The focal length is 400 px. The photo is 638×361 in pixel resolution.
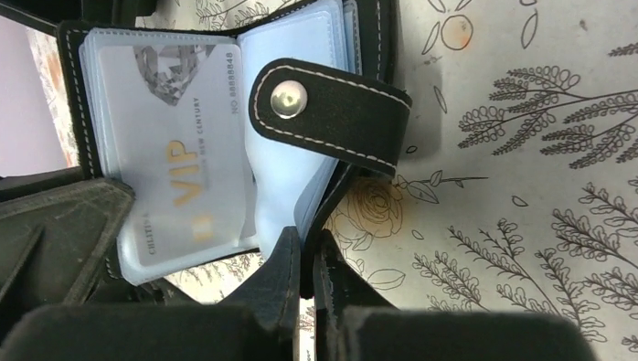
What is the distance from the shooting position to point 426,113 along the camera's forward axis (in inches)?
4.77

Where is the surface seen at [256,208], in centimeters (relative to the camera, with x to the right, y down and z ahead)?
(-2.7, 1.2, 17.1)

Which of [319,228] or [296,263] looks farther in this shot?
[319,228]

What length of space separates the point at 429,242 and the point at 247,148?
8.0cm

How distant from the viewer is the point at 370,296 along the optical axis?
83 millimetres

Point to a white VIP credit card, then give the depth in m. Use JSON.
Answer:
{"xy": [181, 149], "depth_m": 0.151}

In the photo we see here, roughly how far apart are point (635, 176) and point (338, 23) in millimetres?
87

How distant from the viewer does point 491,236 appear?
0.12m

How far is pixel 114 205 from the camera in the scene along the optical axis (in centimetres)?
14.0

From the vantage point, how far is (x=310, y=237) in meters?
0.13

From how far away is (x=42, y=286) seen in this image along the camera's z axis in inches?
5.91

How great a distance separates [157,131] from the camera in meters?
0.14

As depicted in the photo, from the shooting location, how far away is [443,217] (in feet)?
0.41

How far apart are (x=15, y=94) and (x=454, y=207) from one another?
731 mm

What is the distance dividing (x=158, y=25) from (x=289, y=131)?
7.19 inches

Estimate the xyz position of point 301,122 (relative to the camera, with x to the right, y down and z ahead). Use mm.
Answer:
(-5, -15, 105)

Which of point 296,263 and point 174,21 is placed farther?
point 174,21

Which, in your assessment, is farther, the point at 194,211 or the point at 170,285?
the point at 170,285
